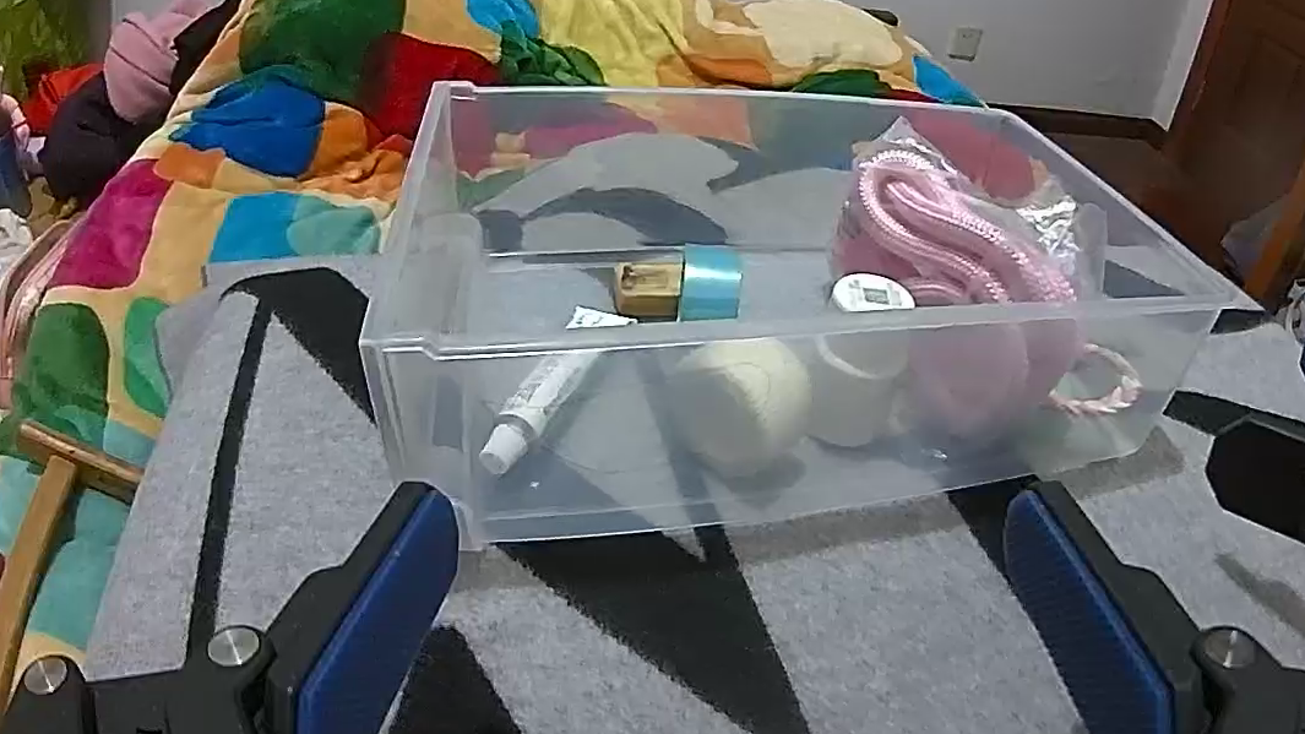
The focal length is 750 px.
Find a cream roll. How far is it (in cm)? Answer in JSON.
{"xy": [746, 403], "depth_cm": 17.6}
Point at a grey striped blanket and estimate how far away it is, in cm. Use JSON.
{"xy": [673, 722], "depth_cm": 15.4}
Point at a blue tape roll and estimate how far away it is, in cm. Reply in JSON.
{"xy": [712, 281], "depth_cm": 24.4}
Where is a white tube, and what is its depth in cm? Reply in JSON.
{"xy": [538, 409], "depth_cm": 16.0}
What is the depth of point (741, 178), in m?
0.312
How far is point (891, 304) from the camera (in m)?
0.219
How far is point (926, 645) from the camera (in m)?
0.179
